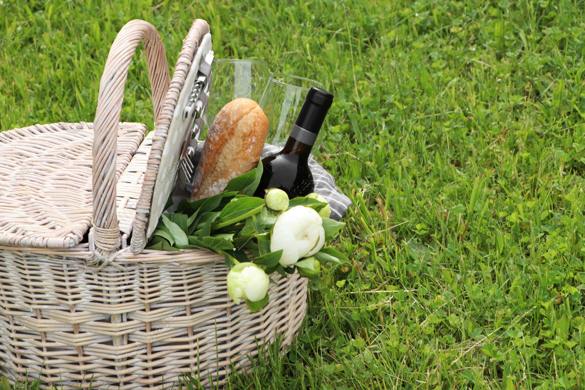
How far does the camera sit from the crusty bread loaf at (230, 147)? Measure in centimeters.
101.1 cm
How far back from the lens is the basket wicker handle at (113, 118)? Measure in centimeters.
85.3 cm
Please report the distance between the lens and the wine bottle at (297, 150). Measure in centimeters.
102.8 cm
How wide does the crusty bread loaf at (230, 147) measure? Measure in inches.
2.8 in
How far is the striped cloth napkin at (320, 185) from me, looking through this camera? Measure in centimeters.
111.5 cm
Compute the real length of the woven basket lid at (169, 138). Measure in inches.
10.5 in
